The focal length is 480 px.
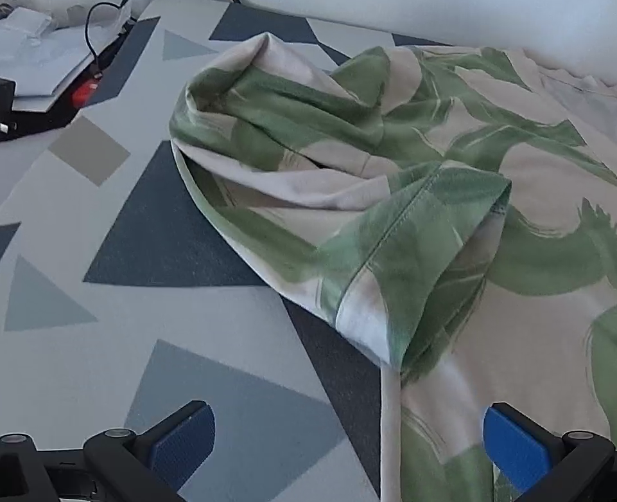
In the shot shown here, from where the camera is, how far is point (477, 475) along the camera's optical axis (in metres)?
0.19

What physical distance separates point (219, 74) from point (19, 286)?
18.6 centimetres

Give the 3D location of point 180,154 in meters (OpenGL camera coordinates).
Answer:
(-0.083, 0.063, -0.297)

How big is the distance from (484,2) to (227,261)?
0.44 metres

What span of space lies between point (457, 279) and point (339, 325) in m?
0.08

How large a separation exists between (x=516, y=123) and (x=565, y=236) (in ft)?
0.45

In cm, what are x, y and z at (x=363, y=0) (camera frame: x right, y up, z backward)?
(5.8, 29.4, -50.2)

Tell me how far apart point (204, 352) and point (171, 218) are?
3.98 inches

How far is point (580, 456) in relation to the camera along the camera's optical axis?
0.08 m

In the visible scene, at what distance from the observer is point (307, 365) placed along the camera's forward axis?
23.3 centimetres

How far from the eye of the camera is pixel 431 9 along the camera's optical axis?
0.50m

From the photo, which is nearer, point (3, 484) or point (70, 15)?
point (3, 484)

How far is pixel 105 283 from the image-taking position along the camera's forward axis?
25.6cm

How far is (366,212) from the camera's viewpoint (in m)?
0.26

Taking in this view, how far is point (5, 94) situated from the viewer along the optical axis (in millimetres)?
361

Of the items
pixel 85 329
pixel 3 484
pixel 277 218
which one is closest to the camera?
pixel 3 484

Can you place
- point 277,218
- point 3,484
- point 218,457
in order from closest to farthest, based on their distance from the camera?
point 3,484, point 218,457, point 277,218

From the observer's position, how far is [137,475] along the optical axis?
76mm

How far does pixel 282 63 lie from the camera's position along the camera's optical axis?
1.041ft

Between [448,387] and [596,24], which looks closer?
[448,387]

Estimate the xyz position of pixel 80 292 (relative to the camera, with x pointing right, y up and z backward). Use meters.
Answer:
(-0.130, -0.021, -0.249)

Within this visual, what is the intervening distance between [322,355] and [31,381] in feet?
0.50

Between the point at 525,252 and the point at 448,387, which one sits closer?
the point at 448,387
